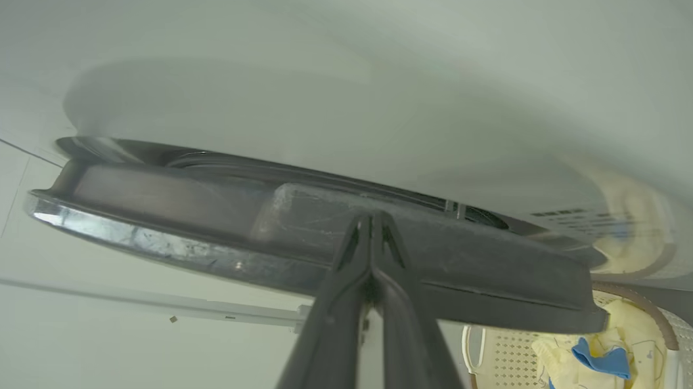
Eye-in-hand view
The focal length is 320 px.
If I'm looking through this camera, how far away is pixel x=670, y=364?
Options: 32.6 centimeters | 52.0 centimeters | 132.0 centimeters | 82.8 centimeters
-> 32.6 centimeters
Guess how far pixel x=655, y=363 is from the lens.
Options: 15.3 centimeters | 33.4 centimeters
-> 33.4 centimeters
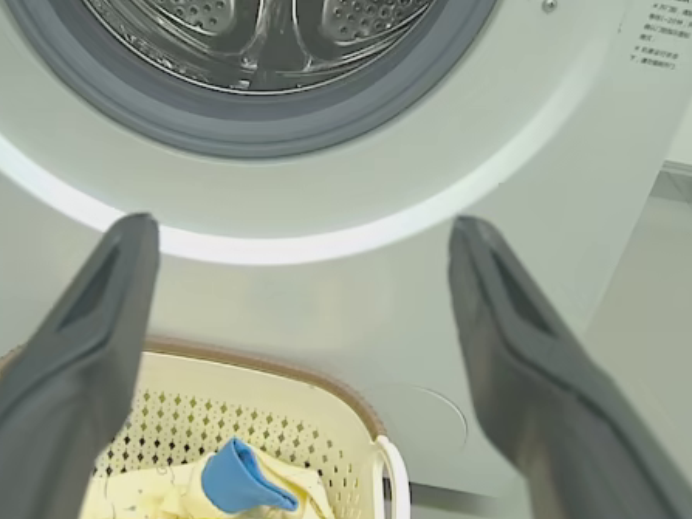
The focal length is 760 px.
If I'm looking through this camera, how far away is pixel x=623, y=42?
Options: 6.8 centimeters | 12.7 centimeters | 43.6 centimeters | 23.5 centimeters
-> 43.6 centimeters
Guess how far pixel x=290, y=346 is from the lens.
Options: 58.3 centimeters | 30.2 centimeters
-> 58.3 centimeters
